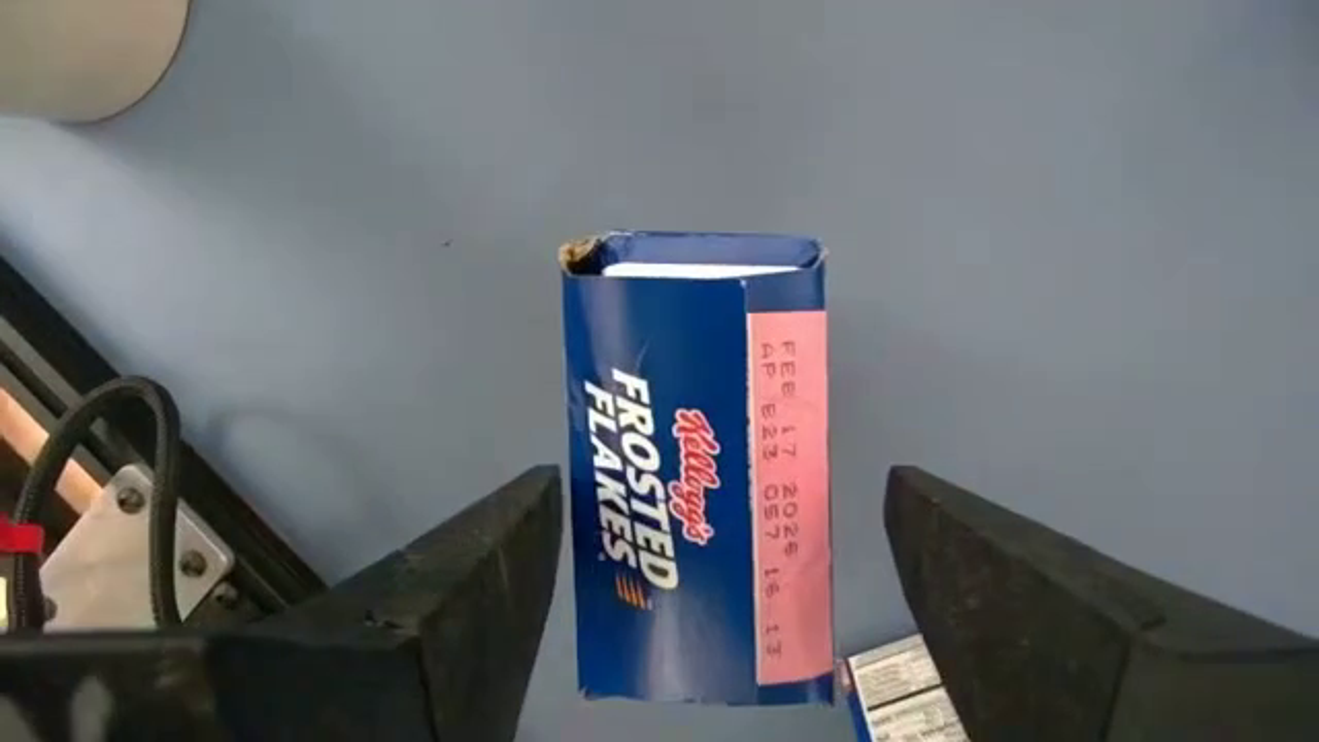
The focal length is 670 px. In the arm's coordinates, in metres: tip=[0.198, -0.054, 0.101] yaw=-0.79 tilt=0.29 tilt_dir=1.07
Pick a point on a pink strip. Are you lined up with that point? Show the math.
Pink strip: pixel (790, 336)
Where the gripper would land: (726, 493)
Error right in the picture ≈ 0.009 m
Error up in the picture ≈ 0.026 m
Picture right, in the arm's axes = (cos(yaw), sin(yaw)) = (cos(-0.79), sin(-0.79)) = (0.704, -0.710)
Picture up, in the arm's axes = (-sin(yaw), cos(yaw)) = (0.710, 0.704)
Move = error right · picture right + error up · picture up = 0.009 · (0.704, -0.710) + 0.026 · (0.710, 0.704) = (0.025, 0.012) m
Target = tip + move = (0.198, -0.054) + (0.025, 0.012) = (0.223, -0.042) m
Distance to move = √(0.025² + 0.012²) = 0.028 m
Lined up (within 0.02 m)? 0.028 ≥ 0.02, so no
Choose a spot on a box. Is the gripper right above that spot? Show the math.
Box: pixel (693, 308)
Where the gripper would land: (726, 493)
Error right in the picture ≈ -0.004 m
Error up in the picture ≈ 0.030 m
Picture right, in the arm's axes = (cos(yaw), sin(yaw)) = (cos(-0.79), sin(-0.79)) = (0.704, -0.710)
Picture up, in the arm's axes = (-sin(yaw), cos(yaw)) = (0.710, 0.704)
Move = error right · picture right + error up · picture up = -0.004 · (0.704, -0.710) + 0.030 · (0.710, 0.704) = (0.018, 0.024) m
Target = tip + move = (0.198, -0.054) + (0.018, 0.024) = (0.216, -0.030) m
Distance to move = √(0.018² + 0.024²) = 0.030 m
Lined up (within 0.02 m)? 0.030 ≥ 0.02, so no
